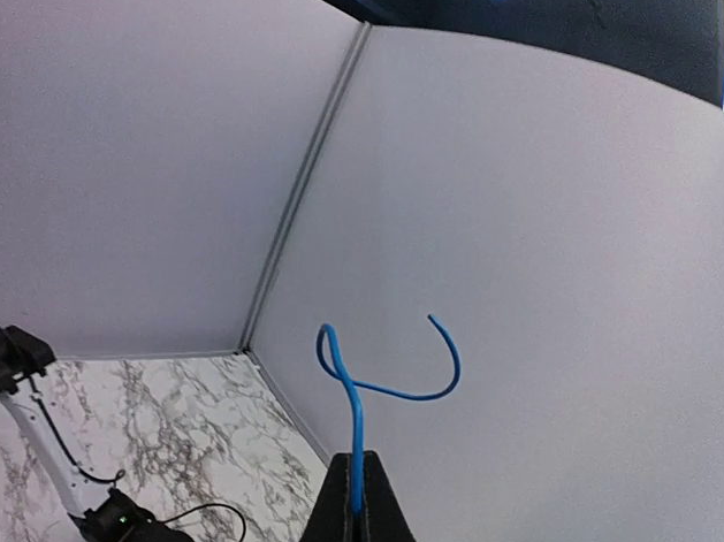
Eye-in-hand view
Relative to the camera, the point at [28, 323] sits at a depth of 68.4 centimeters.
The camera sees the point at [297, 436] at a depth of 87.1 centimeters.
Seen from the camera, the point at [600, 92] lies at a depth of 50.0 centimeters.
